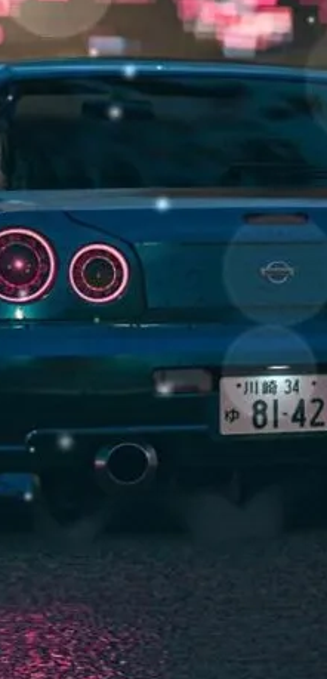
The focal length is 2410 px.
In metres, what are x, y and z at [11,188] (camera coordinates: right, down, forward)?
(-0.47, -0.46, 7.40)

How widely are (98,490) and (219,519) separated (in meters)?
0.47

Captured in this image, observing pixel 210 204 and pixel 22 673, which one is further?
pixel 210 204

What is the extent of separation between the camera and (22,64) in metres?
7.86

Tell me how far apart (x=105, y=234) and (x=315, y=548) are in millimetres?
1108

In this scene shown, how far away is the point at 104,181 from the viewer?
7.44 meters

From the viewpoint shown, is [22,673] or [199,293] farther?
[199,293]

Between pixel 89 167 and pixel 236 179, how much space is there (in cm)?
46

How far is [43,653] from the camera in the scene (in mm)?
5724

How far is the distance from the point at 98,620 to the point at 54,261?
1161 millimetres

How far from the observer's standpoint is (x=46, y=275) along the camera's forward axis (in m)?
6.76

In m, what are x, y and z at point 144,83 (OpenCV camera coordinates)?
(-0.06, -0.82, 7.73)

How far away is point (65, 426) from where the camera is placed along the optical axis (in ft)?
22.2

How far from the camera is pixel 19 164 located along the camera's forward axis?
24.6 ft

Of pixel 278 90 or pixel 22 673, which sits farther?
pixel 278 90

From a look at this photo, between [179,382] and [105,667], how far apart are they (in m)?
1.37

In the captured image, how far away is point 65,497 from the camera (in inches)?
282

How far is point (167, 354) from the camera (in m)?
6.76

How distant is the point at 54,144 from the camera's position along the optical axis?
297 inches

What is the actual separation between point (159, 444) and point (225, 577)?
440mm

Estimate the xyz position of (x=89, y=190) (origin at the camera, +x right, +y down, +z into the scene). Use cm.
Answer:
(-22, -45, 723)
